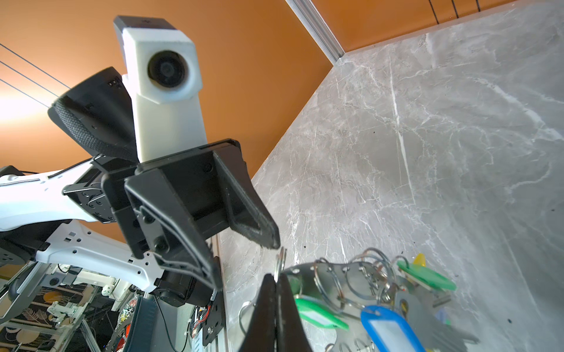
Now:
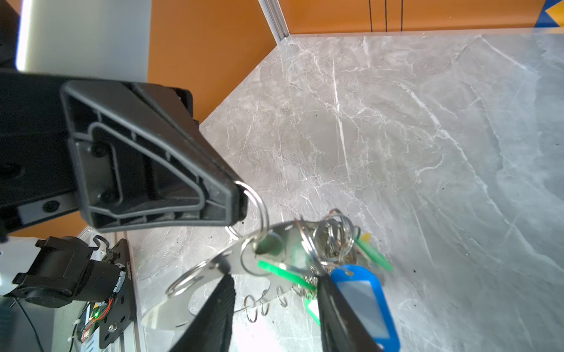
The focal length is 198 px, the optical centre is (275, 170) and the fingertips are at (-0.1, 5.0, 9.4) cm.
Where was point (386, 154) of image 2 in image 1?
[461, 168]
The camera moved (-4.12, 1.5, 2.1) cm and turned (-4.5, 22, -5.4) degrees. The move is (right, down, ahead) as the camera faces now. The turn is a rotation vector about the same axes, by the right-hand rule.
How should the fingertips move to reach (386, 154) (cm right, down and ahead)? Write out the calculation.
Same point in image 1: (461, 168)
Lens distortion: small
Corrected for the turn = (461, 168) rotated by (4.5, -22, 5.4) degrees = (352, 165)
Parallax in x = 352 − 386 = -34 px
Pixels from centre = 352 − 275 = 77 px
Depth = (focal length × move right − pixels from centre × move ahead) ÷ parallax = (198 × (-4.12) − 77 × 2.1) ÷ (-34) = (-815.76 − 161.7) ÷ (-34) = -977.46 ÷ (-34) = 28.7 cm
Right of the camera = (x − centre x) × depth ÷ focal length = (386 − 275) × 28.7 ÷ 198 = 16.1 cm
Down from the camera = (y − centre y) × depth ÷ focal length = (154 − 170) × 28.7 ÷ 198 = -2.3 cm
Offset = (right, down, depth) − fingertips = (16.1, -2.3, 28.7) − (-0.1, 5.0, 9.4) = (16.2, -7.3, 19.3) cm
Would closing now pinch that exact spot? no
